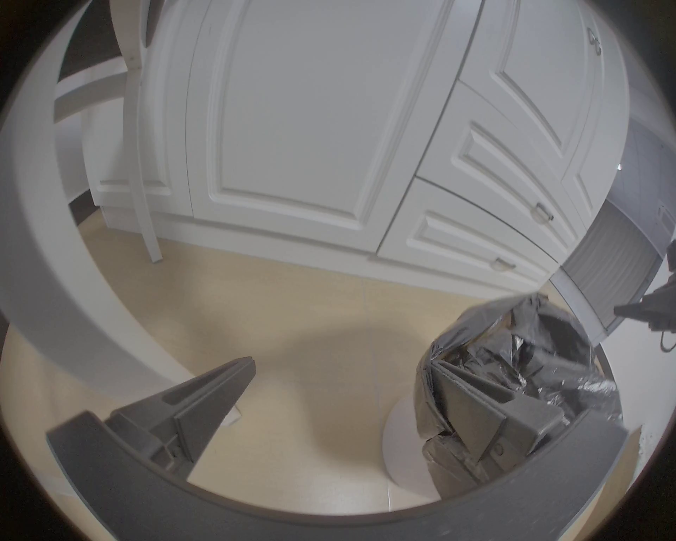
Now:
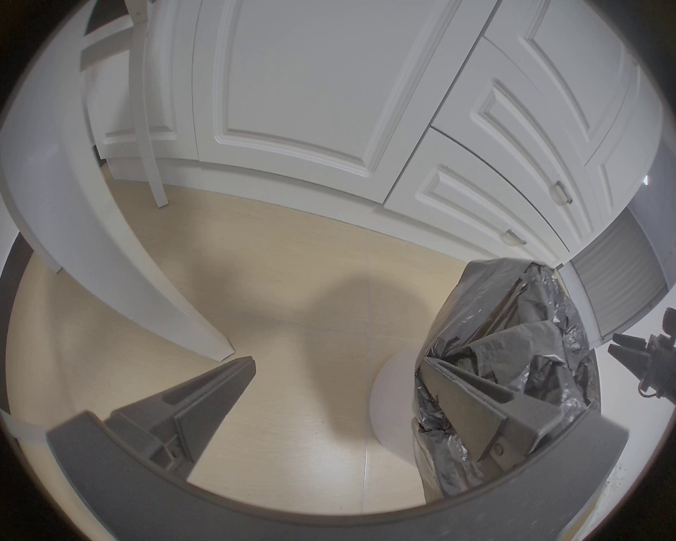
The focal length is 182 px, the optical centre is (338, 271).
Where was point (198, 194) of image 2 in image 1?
[193, 250]
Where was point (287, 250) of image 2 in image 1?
[286, 307]
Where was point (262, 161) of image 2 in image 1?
[256, 219]
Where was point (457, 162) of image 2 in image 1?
[442, 205]
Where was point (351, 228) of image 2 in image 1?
[347, 278]
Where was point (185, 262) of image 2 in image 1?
[183, 322]
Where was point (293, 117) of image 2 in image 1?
[286, 177]
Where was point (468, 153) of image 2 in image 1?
[452, 195]
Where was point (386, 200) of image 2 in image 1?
[379, 248]
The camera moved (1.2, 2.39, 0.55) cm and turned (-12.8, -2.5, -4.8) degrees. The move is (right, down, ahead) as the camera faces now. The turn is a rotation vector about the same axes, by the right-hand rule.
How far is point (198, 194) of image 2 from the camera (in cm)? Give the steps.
Match in image 1: (193, 250)
Lens distortion: too large to triangulate
Depth: about 34.9 cm
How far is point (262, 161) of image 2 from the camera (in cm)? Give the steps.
Match in image 1: (256, 219)
Lens distortion: too large to triangulate
Depth: about 30.0 cm
